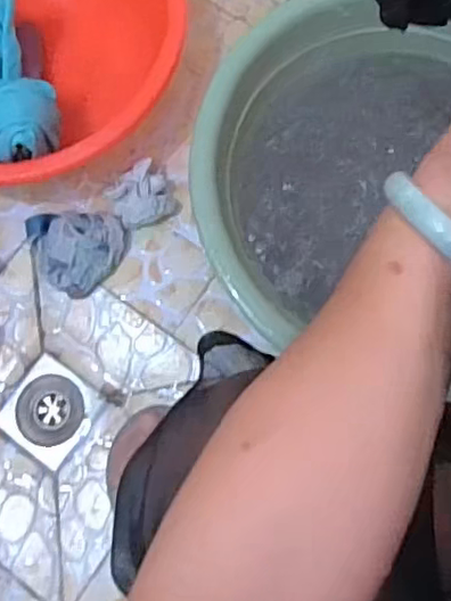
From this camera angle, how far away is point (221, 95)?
2.059 feet

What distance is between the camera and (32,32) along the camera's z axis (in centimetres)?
78.6

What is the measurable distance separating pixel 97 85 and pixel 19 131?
20.5 cm

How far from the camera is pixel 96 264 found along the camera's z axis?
749 mm

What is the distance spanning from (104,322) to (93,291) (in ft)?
0.125

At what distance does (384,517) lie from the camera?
0.285 m

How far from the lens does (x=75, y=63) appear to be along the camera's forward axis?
2.631 feet

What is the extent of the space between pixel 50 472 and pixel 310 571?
54.1 centimetres

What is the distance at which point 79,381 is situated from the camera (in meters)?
0.771

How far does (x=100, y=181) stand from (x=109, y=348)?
204 millimetres

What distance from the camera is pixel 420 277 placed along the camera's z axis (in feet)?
0.980

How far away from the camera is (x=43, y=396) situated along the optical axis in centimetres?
76.8

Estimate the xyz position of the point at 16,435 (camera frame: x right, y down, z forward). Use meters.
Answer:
(-0.233, 0.142, 0.754)

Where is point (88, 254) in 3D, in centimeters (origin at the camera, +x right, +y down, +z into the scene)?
(-15.8, -5.7, 73.9)

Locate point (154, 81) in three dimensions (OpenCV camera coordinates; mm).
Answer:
(-78, -240, 670)

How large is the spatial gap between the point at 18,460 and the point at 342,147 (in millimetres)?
499

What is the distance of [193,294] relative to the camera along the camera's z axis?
2.568 ft
